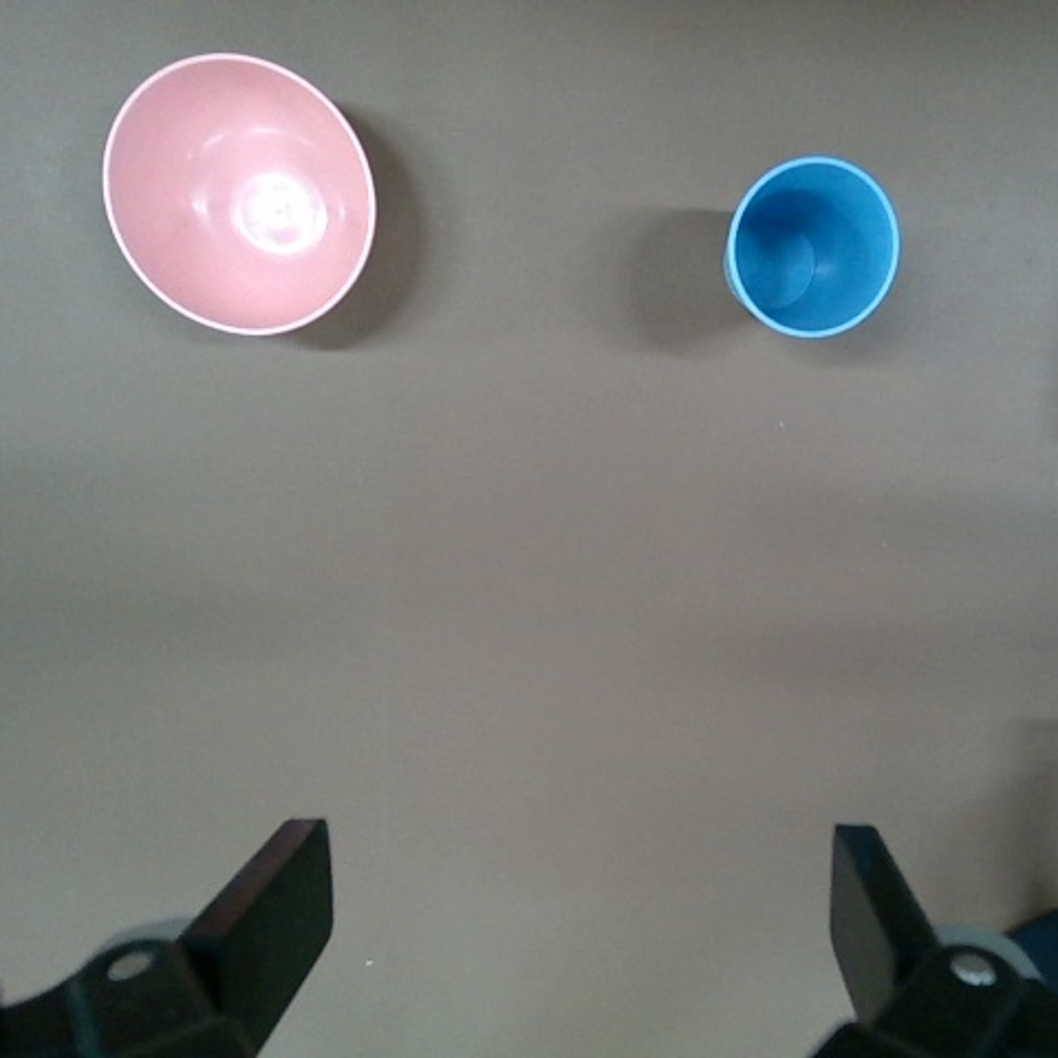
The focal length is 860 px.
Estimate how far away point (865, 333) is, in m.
0.522
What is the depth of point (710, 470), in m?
0.536
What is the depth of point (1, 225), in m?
0.476
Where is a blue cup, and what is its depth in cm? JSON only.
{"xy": [814, 236], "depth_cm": 49.5}
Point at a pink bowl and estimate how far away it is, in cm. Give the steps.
Location: (236, 177)
Edge pixels: (148, 284), (330, 102)
Span in the image = sqrt((330 - 148)**2 + (284 - 102)**2) = 257 px
Actual span ~ 13.5 cm
Depth = focal length * actual span / span in the image = 860 * 13.5 / 257 = 45.2 cm
